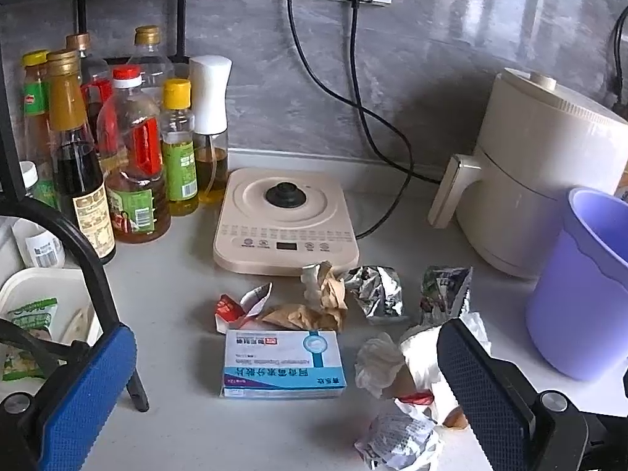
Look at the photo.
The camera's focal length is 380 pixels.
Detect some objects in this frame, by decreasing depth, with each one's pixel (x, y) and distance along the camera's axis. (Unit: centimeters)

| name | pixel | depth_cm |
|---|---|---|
| beige electric kettle base | [271, 222] | 47.7 |
| red-capped plastic bottle | [129, 139] | 39.4 |
| crumpled silver foil | [377, 290] | 36.8 |
| crumpled brown paper | [289, 316] | 36.6 |
| crumpled silver foil | [445, 290] | 35.9 |
| dark soy sauce bottle | [78, 179] | 35.5 |
| crumpled brown paper | [325, 292] | 34.8 |
| blue medicine box | [282, 365] | 31.0 |
| green snack packet | [36, 317] | 29.6 |

